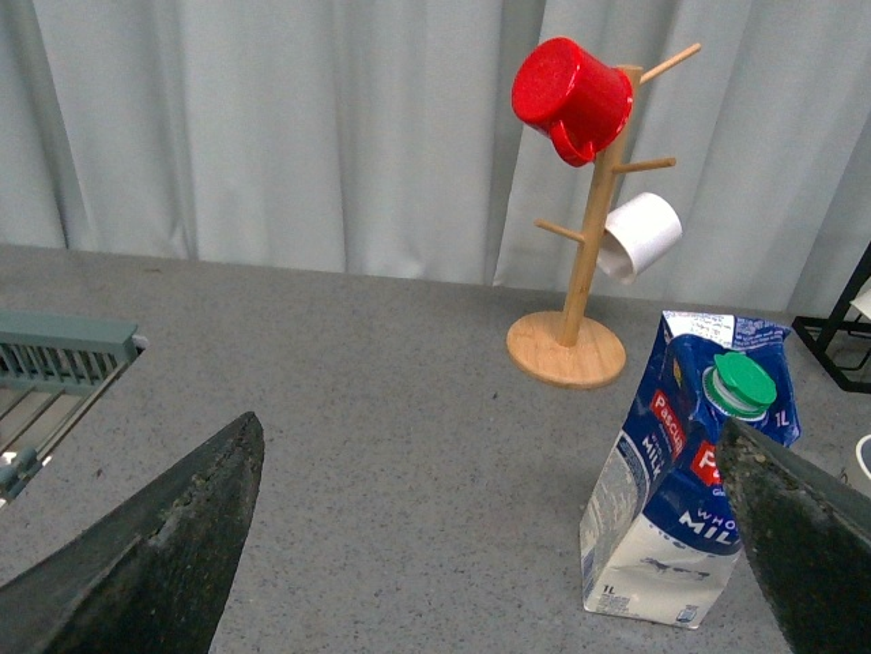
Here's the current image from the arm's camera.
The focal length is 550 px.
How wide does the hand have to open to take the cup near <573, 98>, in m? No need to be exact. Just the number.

0.07

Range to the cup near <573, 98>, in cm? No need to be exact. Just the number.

39

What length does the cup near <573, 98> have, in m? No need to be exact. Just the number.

0.09

